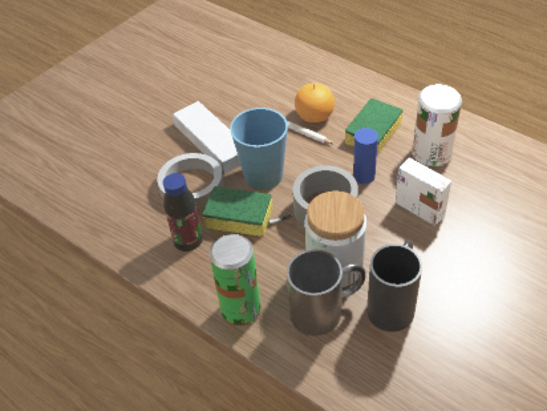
the can located at (436, 125) depth (from camera): 102.8cm
the block located at (207, 135) to the can located at (436, 125) straight line: 36.8cm
how much farther the block located at (207, 135) is than the jar located at (337, 229): 26.5cm
the sponge located at (376, 120) z distance from camera: 113.3cm
deeper object, point (307, 128) vs point (410, 283): point (307, 128)
more distant: point (279, 170) or point (170, 189): point (279, 170)
camera depth of point (327, 184): 106.3cm
which nearer point (137, 81) or point (288, 217): point (288, 217)
